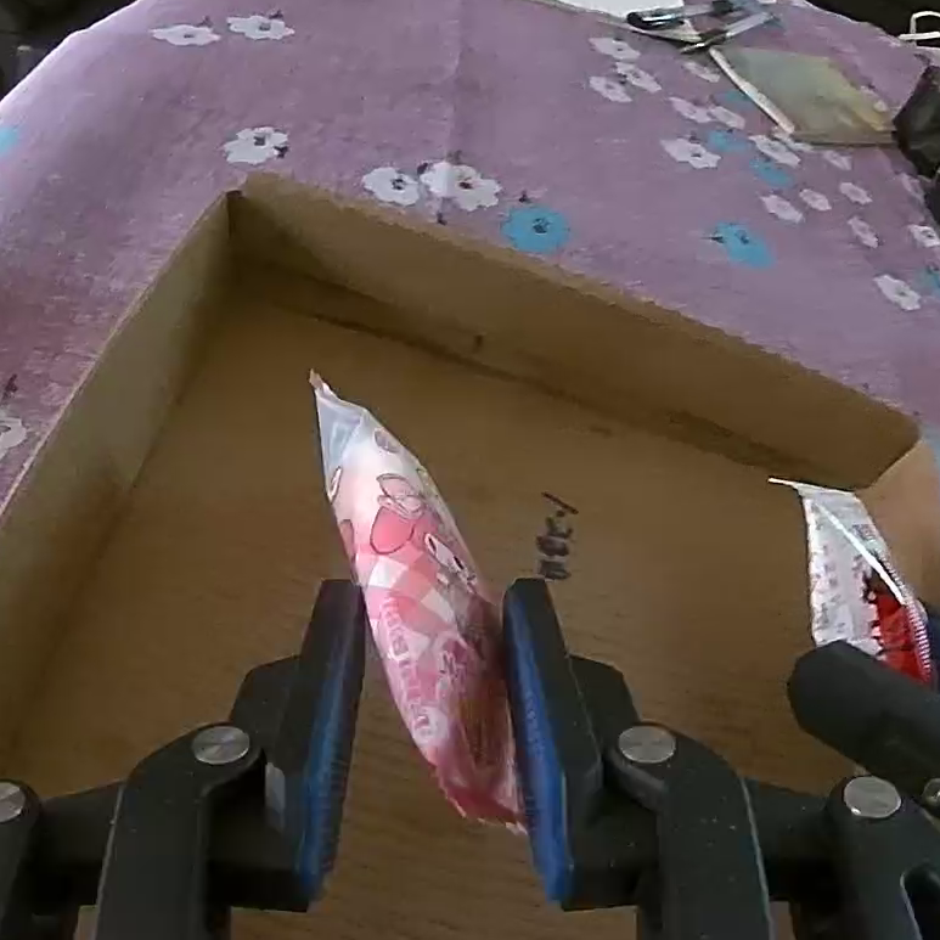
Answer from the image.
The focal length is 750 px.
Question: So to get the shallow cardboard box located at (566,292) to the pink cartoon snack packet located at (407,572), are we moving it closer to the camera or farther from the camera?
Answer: closer

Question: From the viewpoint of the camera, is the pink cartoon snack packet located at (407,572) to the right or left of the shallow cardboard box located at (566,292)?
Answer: left

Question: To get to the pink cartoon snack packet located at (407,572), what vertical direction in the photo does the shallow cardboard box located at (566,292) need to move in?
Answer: down

